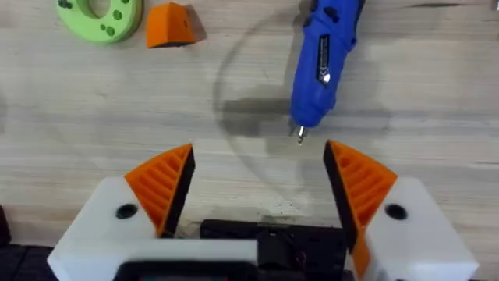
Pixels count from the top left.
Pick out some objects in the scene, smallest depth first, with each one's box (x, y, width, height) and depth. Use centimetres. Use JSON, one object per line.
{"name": "orange plastic block", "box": [146, 2, 50, 46], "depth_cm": 24.7}
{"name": "blue electric screwdriver", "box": [290, 0, 75, 145], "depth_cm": 27.0}
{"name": "green plastic ring", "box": [57, 0, 86, 44], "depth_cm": 30.2}

